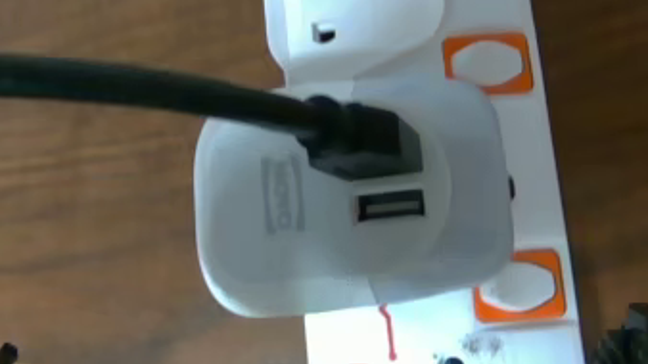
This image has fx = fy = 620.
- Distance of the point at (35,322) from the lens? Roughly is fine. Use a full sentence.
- The range from the camera to the point at (35,322) is 212 mm.
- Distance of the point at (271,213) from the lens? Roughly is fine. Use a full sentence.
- The range from the camera to the point at (271,213) is 130 mm.
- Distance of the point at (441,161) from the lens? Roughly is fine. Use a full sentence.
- The range from the camera to the point at (441,161) is 122 mm.
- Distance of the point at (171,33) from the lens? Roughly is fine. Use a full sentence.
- The range from the camera to the point at (171,33) is 210 mm.
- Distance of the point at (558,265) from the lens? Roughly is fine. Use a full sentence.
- The range from the camera to the point at (558,265) is 152 mm.
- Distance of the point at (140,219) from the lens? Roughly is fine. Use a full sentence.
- The range from the camera to the point at (140,219) is 205 mm.
